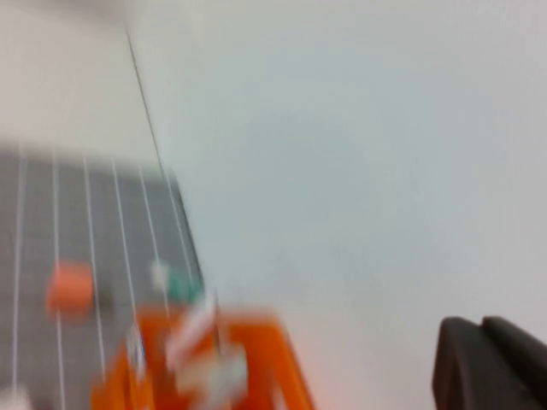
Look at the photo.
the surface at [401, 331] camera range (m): 0.385
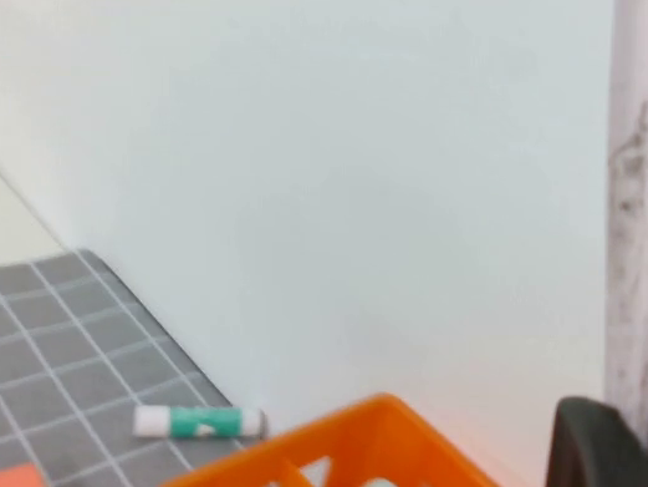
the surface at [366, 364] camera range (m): 0.432
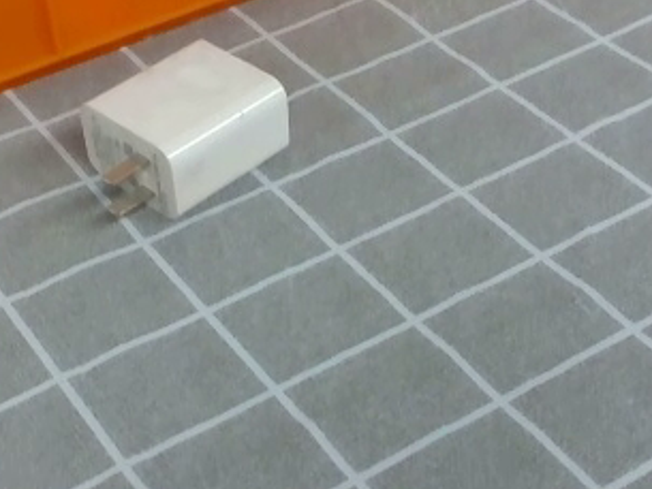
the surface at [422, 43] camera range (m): 0.504
